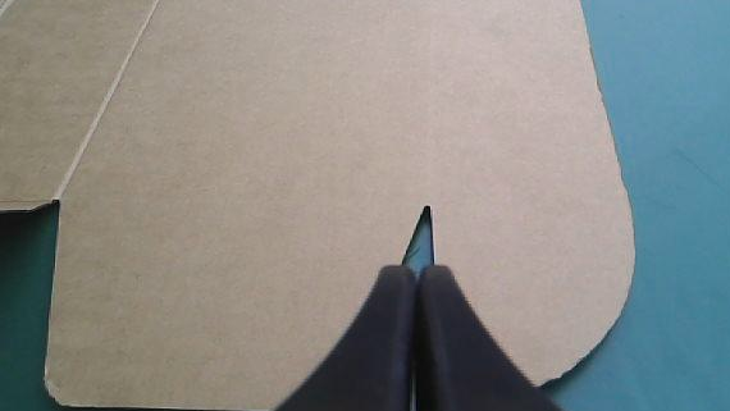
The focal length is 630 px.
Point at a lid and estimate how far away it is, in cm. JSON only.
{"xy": [359, 72], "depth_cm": 37.7}
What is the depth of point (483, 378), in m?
0.081
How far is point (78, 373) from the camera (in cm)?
25.6
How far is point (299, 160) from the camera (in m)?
0.331
